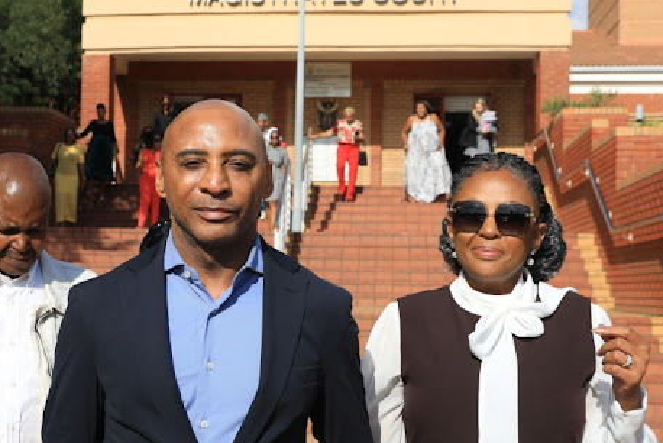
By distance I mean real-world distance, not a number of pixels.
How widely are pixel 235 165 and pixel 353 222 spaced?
12014mm

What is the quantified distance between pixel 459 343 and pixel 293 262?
1.73 ft

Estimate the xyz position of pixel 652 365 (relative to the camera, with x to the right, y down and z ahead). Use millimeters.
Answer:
(3239, 1462, 9260)

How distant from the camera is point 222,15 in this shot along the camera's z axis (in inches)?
705

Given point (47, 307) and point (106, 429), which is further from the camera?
point (47, 307)

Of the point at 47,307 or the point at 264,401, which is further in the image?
the point at 47,307

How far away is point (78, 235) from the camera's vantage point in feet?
42.4

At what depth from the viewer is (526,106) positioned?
61.9 ft

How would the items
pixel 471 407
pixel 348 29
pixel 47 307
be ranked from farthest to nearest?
pixel 348 29 > pixel 47 307 > pixel 471 407

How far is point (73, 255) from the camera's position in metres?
12.0

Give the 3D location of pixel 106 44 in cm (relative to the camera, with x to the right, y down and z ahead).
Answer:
(-451, -355, 1788)

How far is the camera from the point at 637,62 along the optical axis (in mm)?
20511

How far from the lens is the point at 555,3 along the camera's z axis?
17385mm

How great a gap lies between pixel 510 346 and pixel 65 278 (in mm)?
1396

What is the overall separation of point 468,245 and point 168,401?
0.97 m

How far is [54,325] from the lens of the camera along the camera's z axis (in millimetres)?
2655

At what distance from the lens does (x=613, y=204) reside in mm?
11582

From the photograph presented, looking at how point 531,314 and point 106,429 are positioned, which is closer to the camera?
point 106,429

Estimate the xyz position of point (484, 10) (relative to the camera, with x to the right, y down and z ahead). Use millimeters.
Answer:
(2918, -4038, 17603)

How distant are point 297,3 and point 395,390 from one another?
16.2 meters

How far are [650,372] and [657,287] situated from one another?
1.41 m

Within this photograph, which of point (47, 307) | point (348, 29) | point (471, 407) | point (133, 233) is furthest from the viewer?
point (348, 29)

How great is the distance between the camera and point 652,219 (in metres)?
10.0
